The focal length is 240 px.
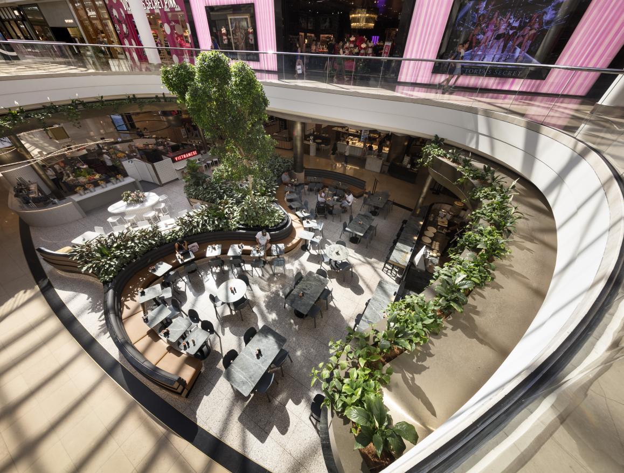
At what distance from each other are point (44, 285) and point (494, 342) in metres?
12.8

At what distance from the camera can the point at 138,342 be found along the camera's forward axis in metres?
6.32

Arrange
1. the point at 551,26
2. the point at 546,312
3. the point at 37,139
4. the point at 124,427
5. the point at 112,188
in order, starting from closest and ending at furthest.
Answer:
1. the point at 546,312
2. the point at 124,427
3. the point at 551,26
4. the point at 112,188
5. the point at 37,139

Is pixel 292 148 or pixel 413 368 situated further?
pixel 292 148

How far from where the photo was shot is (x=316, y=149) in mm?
17797

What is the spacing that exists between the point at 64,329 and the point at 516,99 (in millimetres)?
14506

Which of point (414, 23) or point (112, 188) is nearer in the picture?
point (414, 23)

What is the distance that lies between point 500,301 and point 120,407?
8283 mm

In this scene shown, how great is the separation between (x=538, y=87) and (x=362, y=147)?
10876 mm

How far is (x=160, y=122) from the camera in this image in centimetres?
1900

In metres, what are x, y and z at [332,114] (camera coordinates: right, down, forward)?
(0.87, -5.28, 10.19)

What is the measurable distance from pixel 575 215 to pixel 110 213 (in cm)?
1661

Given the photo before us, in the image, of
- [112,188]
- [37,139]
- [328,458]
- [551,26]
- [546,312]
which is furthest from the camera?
[37,139]

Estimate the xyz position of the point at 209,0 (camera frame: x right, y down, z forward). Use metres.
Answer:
(-5.84, -13.49, 13.48)

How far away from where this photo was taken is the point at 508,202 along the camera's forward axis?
588cm

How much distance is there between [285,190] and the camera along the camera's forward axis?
13203 mm

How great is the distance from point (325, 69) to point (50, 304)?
12.7 m

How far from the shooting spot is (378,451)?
255 centimetres

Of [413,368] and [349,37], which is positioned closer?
[413,368]

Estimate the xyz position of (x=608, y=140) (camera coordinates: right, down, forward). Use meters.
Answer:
(4.97, -1.60, 3.95)

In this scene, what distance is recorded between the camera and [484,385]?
9.37ft

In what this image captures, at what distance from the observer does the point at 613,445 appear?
966mm

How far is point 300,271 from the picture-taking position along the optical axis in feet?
28.6
